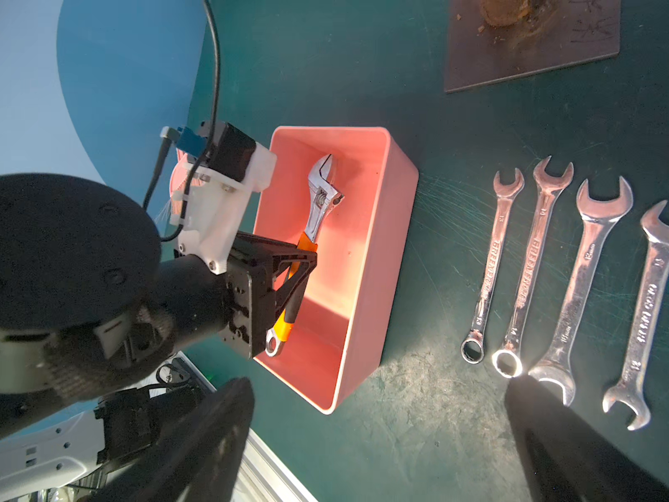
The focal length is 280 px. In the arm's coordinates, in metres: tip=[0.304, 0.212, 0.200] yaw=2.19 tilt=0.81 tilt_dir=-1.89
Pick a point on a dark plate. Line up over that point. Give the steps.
Dark plate: at (532, 52)
Going straight down, the gripper lands at: (488, 337)
Gap right in the image ≈ 0.053 m
Gap up in the image ≈ 0.238 m
Image right, in the arm's axes = (cos(yaw), sin(yaw)) = (cos(2.19), sin(2.19)) = (-0.580, 0.814)
Image up, in the arm's axes = (-sin(yaw), cos(yaw)) = (-0.814, -0.580)
Move = gap right × image right + gap up × image up = 0.053 × (-0.580, 0.814) + 0.238 × (-0.814, -0.580) = (-0.224, -0.095) m
Target = tip + move = (0.304, 0.212) + (-0.224, -0.095) = (0.080, 0.117) m
Distance to move = √((-0.224)² + (-0.095)²) = 0.243 m
Lined up before moving (within 0.02 m)? 0.243 ≥ 0.02, so no
